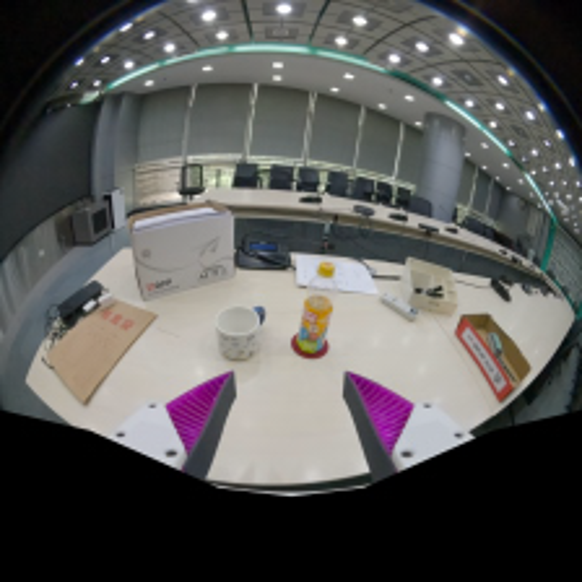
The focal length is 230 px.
Give me the depth of pixel column 183, row 157. No need to be exact. Tell me briefly.
The camera is 13 ft from pixel column 183, row 157.
Give me the depth of pixel column 365, row 131. No need to be exact. Tell me briefly.
The camera is 15 ft from pixel column 365, row 131.
Give me the depth of pixel column 458, row 175. No need to be exact. Tell me briefly.
The camera is 10 ft from pixel column 458, row 175.
Give me the depth of pixel column 427, row 185. No need to be exact. Tell me briefly.
The camera is 12 ft from pixel column 427, row 185.
